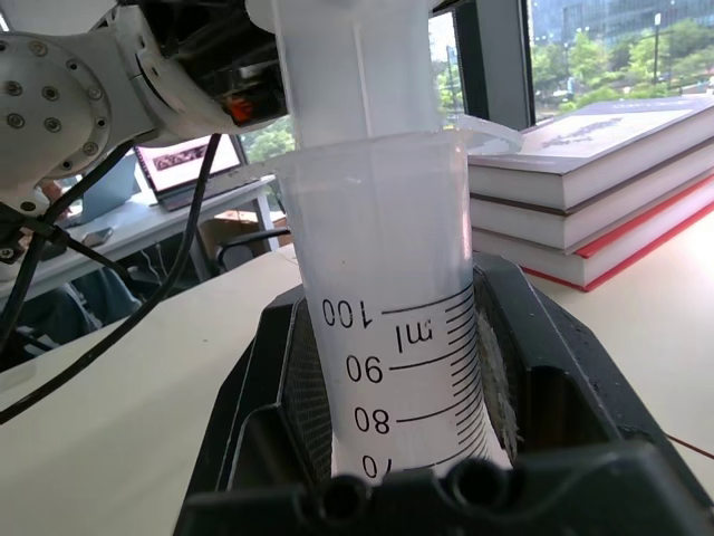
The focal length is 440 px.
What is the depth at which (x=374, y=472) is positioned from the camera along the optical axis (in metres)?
0.08

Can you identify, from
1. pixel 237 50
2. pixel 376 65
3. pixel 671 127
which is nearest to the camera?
pixel 376 65

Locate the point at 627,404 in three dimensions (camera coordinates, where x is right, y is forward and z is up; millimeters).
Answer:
(40, 63, -20)

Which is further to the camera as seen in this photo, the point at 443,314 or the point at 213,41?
the point at 213,41

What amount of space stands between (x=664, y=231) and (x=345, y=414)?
454 millimetres

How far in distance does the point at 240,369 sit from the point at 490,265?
49 mm

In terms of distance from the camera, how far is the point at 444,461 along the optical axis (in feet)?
0.26

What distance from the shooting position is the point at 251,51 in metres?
0.14

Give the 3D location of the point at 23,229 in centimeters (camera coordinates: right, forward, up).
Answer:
(-15.0, 20.1, 1.7)

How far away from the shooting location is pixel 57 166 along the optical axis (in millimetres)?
179

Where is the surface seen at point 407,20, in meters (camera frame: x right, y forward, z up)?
(0.009, 0.068, 0.038)

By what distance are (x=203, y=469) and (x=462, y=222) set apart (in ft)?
0.18

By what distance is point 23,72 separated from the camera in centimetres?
16.4

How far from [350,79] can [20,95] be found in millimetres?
160

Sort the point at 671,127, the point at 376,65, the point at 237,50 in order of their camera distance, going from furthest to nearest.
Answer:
1. the point at 671,127
2. the point at 237,50
3. the point at 376,65

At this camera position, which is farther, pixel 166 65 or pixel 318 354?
pixel 166 65

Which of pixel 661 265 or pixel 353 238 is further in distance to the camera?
pixel 661 265

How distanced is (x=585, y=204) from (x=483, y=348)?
32.1 cm

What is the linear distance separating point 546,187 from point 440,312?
1.041 ft

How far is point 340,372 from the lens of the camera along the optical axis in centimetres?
7.8

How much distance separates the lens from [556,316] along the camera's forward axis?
0.07m

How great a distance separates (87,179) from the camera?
200 mm

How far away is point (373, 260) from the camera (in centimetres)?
7.1
